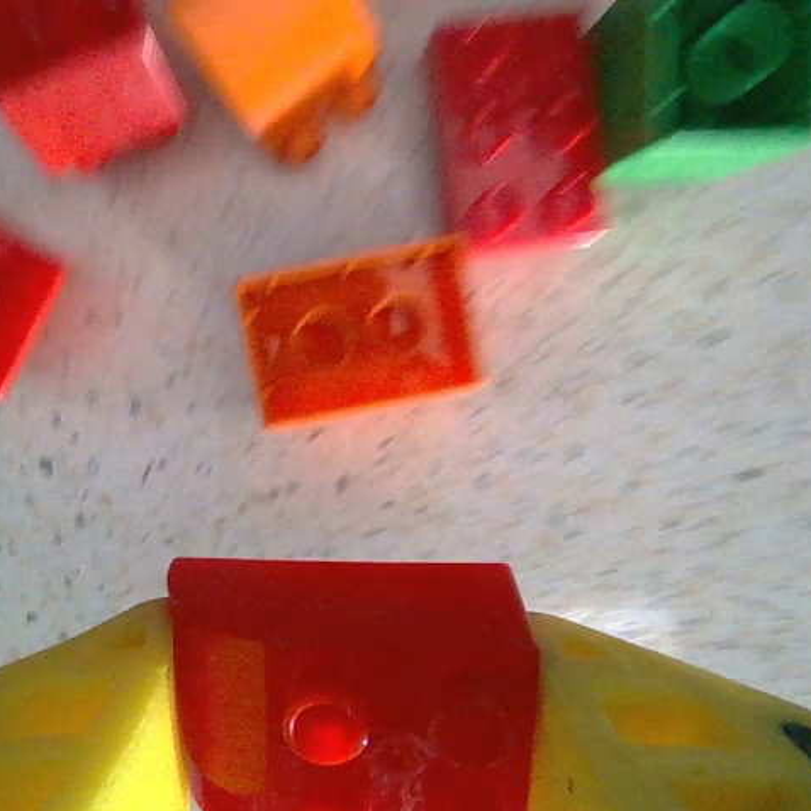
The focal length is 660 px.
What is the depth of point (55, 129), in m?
0.125
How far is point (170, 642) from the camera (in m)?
0.080
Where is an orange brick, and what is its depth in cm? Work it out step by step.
Pixel: (355, 331)
Edges: (251, 354), (465, 310)
Span in pixels = sqrt((465 - 251)^2 + (354 - 310)^2) = 218 px
Real span ≈ 4.6 cm
Distance from the camera = focal length * real span / span in pixels = 660 * 4.6 / 218 = 13.9 cm
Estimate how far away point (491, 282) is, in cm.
15.9
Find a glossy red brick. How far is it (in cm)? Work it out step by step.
Pixel: (513, 80)
Edges: (442, 141), (599, 124)
Span in pixels = sqrt((599 - 442)^2 + (141 - 124)^2) = 158 px
Real span ≈ 3.2 cm
Distance from the camera = focal length * real span / span in pixels = 660 * 3.2 / 158 = 13.4 cm
